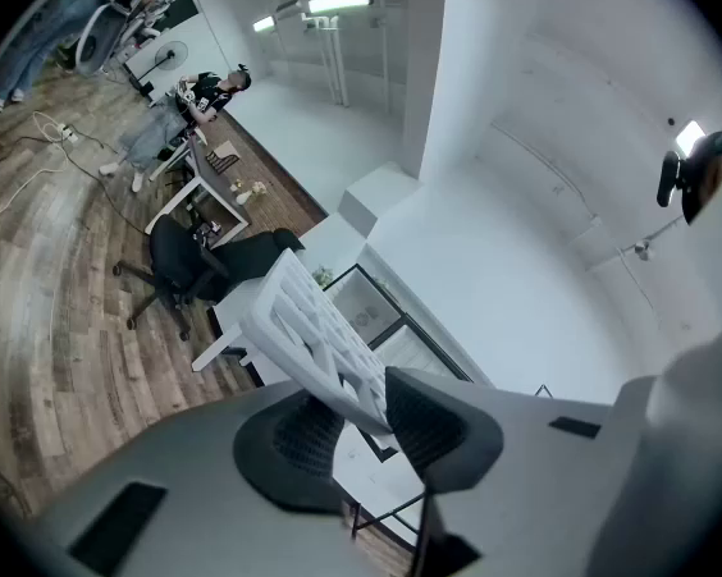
### Is point column 259, row 398 or point column 300, row 170 the nearer one?
point column 259, row 398

### Estimate how far point column 311, row 188 lies from point column 371, row 192 in the physical scene. Report lengths in m. Just the number.
0.72

### Is it the case that point column 211, row 314 lies farther from the camera than point column 190, row 218? (yes/no)
No.

### Along the viewing direction, how far away is point column 311, row 188 in m? Just the number.
1.73

